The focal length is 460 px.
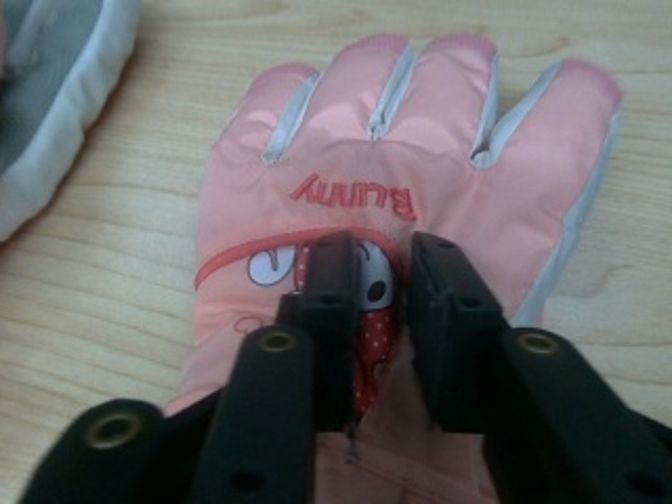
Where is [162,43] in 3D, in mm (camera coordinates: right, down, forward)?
(-71, -86, 187)

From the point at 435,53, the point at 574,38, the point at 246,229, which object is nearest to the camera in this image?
the point at 246,229

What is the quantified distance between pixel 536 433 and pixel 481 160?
0.262 feet

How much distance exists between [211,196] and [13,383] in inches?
3.20

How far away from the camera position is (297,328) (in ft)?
0.242

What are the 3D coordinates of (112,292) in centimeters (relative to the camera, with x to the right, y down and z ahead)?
(-7.1, 1.3, 14.4)

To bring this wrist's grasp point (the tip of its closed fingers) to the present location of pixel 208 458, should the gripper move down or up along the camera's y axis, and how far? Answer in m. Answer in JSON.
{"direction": "down", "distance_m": 0.016}

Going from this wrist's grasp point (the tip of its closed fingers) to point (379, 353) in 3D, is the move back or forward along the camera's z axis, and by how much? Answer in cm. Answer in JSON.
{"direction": "back", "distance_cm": 1.8}

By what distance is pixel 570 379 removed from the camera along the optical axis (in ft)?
0.204

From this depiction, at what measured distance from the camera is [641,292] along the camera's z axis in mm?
140

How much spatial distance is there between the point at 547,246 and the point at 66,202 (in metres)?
0.153

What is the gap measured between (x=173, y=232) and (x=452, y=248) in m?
0.097

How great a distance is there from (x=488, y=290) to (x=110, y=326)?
0.375 ft

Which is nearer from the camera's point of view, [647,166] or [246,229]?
[246,229]

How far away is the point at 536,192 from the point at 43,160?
5.76 inches

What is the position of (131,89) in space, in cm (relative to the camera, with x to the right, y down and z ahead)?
(-8.0, -6.4, 17.7)

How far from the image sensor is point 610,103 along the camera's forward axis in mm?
117

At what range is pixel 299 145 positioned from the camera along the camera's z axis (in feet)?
0.430

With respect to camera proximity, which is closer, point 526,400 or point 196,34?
point 526,400

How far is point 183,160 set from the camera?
0.536 ft

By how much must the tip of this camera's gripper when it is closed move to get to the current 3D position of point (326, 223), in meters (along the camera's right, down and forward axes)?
(-0.011, -0.014, 0.002)

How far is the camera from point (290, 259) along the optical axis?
0.110m

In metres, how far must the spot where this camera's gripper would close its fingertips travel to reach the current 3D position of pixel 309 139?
0.046

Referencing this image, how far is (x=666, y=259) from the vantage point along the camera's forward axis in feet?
0.474

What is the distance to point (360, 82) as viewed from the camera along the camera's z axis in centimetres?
14.1

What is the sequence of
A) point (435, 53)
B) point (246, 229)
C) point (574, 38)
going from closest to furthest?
point (246, 229) < point (435, 53) < point (574, 38)

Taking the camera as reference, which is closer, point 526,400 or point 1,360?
point 526,400
